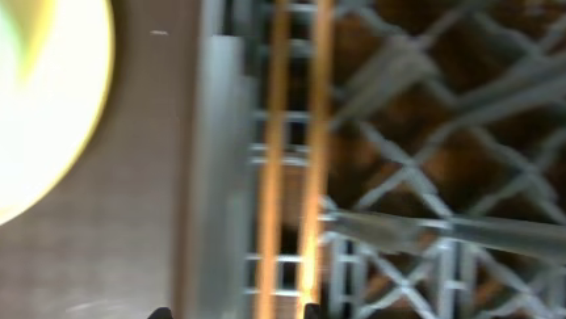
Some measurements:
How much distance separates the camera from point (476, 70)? ~22.5cm
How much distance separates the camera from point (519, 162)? ~20.3cm
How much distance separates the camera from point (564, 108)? ~21.4cm
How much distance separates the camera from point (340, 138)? ~21.5cm
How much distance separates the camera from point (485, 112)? ~18.7cm
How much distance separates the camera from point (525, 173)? ~20.0cm
